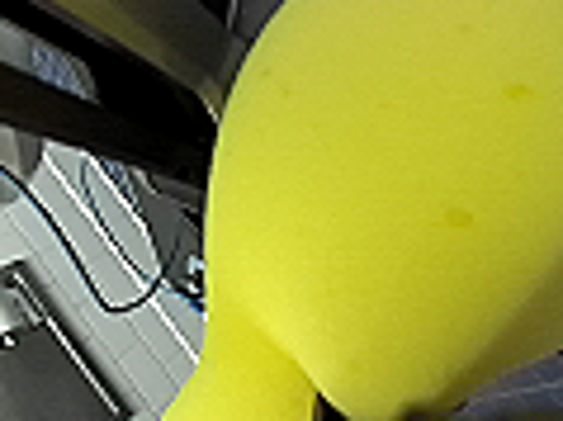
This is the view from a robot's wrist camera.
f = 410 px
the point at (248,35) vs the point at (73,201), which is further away The point at (73,201), it's more distant.
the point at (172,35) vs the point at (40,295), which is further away The point at (40,295), it's more distant.
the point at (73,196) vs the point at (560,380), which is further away The point at (73,196), it's more distant.
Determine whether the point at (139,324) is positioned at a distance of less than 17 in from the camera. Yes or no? No.
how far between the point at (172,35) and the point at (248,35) Roughly 9.8 in.
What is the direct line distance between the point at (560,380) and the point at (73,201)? It comes to 45.4 in.
